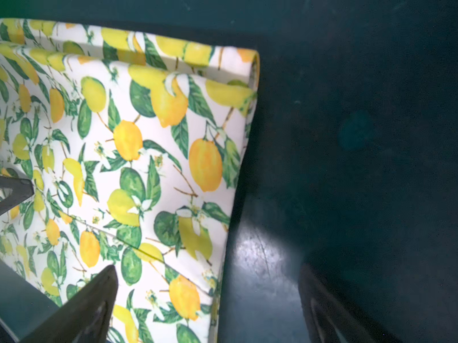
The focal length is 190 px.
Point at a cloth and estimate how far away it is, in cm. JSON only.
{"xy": [114, 115], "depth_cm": 11.7}
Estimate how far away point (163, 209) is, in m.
0.113
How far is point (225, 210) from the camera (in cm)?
9.5
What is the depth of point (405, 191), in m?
0.076
